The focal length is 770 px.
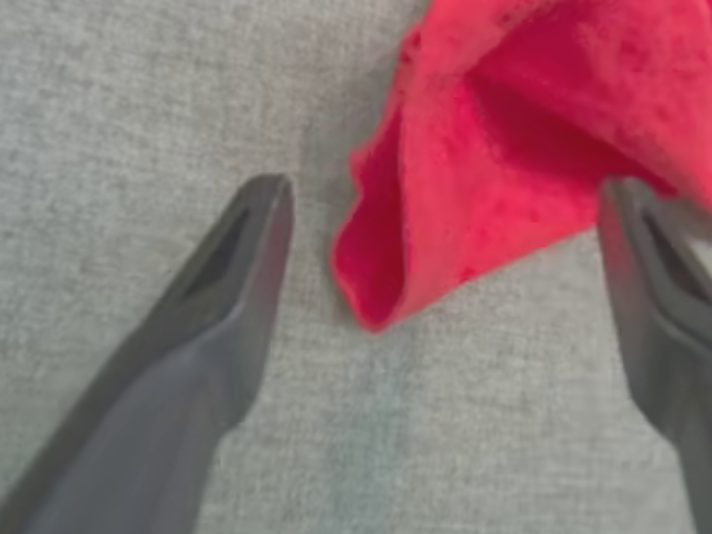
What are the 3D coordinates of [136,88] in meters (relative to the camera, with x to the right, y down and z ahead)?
(-0.035, -0.029, 0.123)

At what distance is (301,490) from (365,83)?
0.071m

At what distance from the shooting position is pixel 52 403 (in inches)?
4.57

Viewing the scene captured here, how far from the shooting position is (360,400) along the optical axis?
0.134m

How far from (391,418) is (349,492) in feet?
0.045

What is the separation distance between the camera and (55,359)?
116 mm

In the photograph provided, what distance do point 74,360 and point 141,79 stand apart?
4.4 centimetres

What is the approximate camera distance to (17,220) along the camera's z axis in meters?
0.115

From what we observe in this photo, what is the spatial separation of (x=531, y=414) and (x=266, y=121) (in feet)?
0.241

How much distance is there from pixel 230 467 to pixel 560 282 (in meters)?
0.071

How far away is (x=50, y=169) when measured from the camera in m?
0.117

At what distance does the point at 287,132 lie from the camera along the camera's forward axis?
0.132 m

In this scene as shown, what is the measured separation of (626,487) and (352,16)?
4.25 inches

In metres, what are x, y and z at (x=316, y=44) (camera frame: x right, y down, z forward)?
(-0.007, -0.040, 0.137)

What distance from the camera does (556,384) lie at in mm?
150

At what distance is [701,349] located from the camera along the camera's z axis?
78 millimetres

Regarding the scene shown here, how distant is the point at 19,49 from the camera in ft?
0.383

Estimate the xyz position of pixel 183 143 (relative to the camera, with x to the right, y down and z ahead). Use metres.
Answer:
(-0.028, -0.020, 0.126)
